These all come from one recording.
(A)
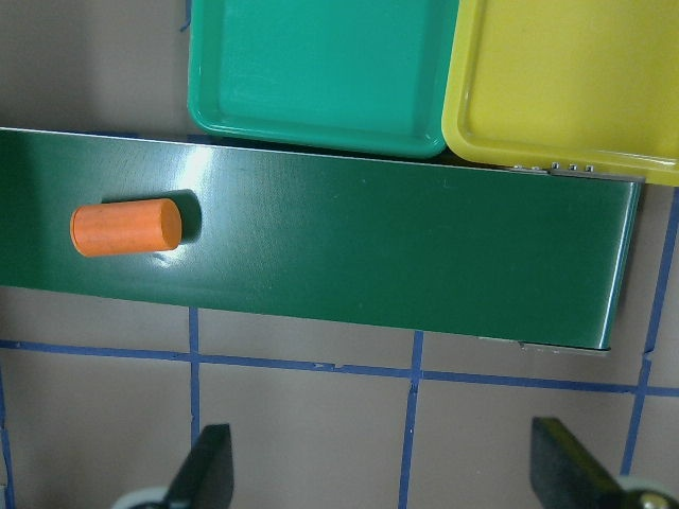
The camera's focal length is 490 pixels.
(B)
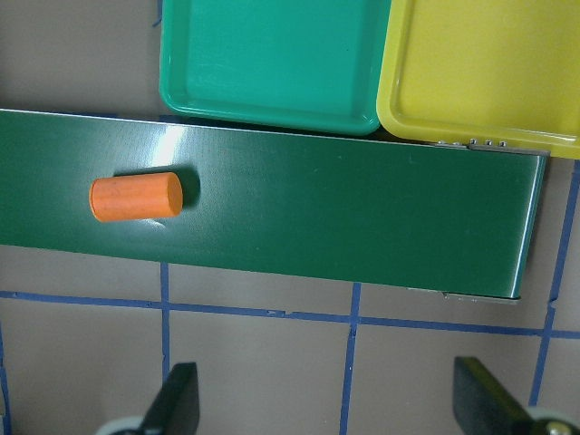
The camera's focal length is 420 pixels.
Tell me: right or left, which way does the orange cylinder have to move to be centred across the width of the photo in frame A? Right.
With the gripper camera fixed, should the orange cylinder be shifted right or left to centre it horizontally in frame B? Right.
